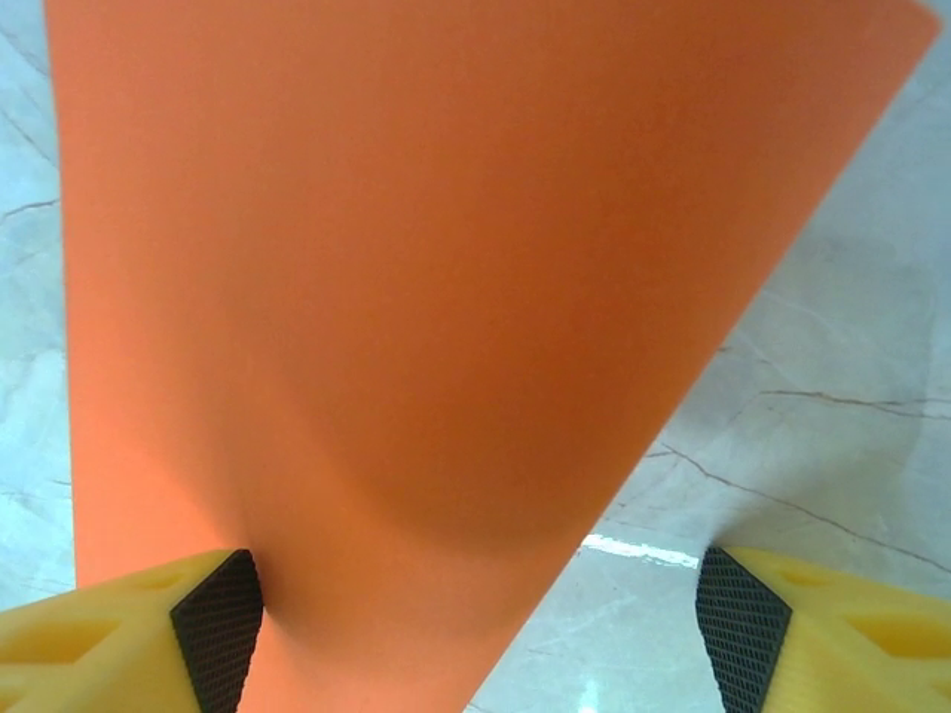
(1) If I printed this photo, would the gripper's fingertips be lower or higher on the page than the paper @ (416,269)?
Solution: lower
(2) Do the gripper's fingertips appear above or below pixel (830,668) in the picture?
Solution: above
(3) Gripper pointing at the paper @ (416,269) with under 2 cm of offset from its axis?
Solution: nope
